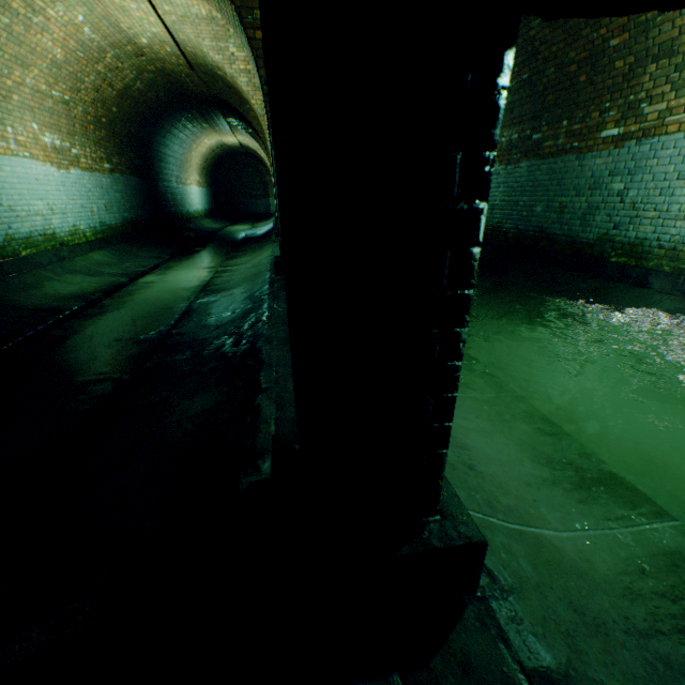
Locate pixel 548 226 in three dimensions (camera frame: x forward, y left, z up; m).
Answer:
(6.44, -3.87, 2.18)

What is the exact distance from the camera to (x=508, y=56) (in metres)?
0.62

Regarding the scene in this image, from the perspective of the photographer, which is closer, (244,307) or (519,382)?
(519,382)

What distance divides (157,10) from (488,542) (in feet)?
30.8

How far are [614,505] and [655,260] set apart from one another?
447 centimetres

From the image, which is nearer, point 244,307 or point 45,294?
point 244,307

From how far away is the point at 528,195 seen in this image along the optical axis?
22.6ft

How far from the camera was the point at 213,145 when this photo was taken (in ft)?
67.1

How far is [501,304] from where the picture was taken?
18.6 ft

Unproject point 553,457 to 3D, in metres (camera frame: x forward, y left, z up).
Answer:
(2.13, -1.32, -0.72)

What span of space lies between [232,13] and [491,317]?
5.25 metres

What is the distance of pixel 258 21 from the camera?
4164 millimetres

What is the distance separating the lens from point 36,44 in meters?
6.04

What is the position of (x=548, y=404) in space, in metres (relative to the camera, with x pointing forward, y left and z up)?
(2.94, -1.77, -0.53)

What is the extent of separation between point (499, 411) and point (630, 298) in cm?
357

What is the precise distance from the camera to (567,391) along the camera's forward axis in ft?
10.3

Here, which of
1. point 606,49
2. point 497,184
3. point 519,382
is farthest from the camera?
point 497,184

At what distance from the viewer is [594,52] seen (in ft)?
16.5

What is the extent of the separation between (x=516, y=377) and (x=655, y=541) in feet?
6.16

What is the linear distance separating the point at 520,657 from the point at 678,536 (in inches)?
52.4

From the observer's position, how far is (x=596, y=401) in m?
2.96

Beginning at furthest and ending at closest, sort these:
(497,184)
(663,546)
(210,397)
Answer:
(497,184)
(210,397)
(663,546)

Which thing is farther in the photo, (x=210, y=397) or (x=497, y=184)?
(x=497, y=184)
